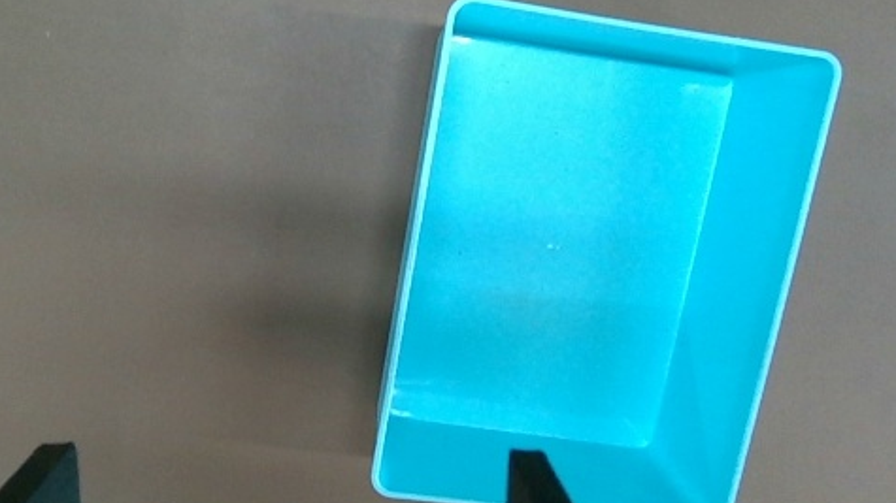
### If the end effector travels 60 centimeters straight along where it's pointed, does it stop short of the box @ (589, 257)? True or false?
False

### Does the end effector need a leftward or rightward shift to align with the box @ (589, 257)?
Right

